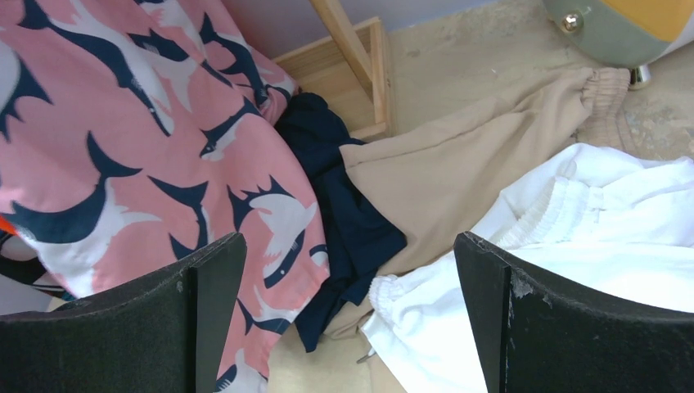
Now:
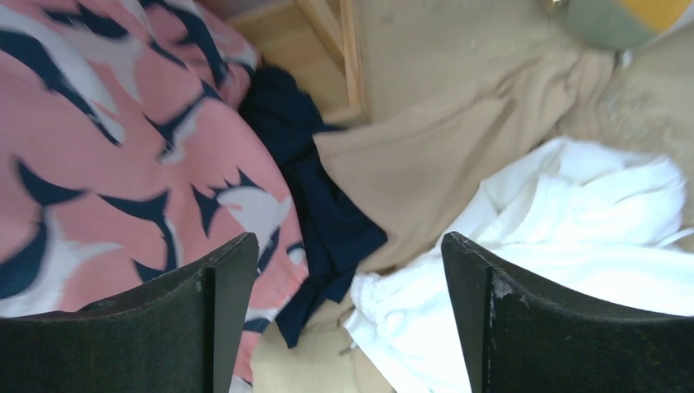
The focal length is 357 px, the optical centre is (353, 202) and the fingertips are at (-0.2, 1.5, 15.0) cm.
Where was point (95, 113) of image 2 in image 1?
[154, 107]
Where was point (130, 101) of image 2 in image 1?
[183, 110]
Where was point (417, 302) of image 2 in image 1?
[433, 300]
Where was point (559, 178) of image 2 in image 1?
[576, 179]
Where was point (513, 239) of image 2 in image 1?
[531, 240]
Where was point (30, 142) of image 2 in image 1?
[101, 124]
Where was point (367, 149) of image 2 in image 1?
[389, 158]
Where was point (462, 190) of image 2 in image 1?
[482, 197]
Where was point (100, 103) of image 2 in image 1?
[159, 100]
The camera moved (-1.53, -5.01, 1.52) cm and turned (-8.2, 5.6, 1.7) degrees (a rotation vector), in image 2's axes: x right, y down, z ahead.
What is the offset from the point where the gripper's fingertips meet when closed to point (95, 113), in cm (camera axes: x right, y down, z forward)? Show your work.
In image 1: (154, 107)
Lens distortion: small
Corrected for the turn = (154, 107) rotated by (8.2, -5.6, -1.7) degrees = (89, 49)
Disparity in y = 49 - 113 = -64 px
Pixels from centre = 49 - 202 = -153 px
Depth = (focal length × move down - pixels from centre × move ahead) / disparity = (357 × (-5.01) - (-153) × 1.52) / (-64) = (-1788.57 - (-232.56)) / (-64) = -1556.01 / (-64) = 24.3 cm
Right of the camera ≈ -17.8 cm
Down from the camera ≈ -6.2 cm
Offset = (right, down, depth) - fingertips = (-17.8, -6.2, 24.3) - (-0.2, 1.5, 15.0) = (-17.6, -7.7, 9.3) cm
Between the fingers? no
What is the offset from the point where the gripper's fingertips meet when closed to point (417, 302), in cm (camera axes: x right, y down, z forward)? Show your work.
In image 1: (433, 300)
Lens distortion: small
Corrected for the turn = (433, 300) rotated by (8.2, -5.6, -1.7) degrees = (397, 244)
Disparity in y = 244 - 302 = -58 px
Pixels from centre = 244 - 202 = 42 px
Depth = (focal length × move down - pixels from centre × move ahead) / disparity = (357 × (-5.01) - 42 × 1.52) / (-58) = (-1788.57 - 63.84) / (-58) = -1852.41 / (-58) = 31.9 cm
Right of the camera = (x - centre x) × depth / focal length = (417 - 353) × 31.9 / 357 = 5.7 cm
Down from the camera = (y - centre y) × depth / focal length = (302 - 202) × 31.9 / 357 = 8.9 cm
Offset = (right, down, depth) - fingertips = (5.7, 8.9, 31.9) - (-0.2, 1.5, 15.0) = (5.9, 7.4, 16.9) cm
Between the fingers? no
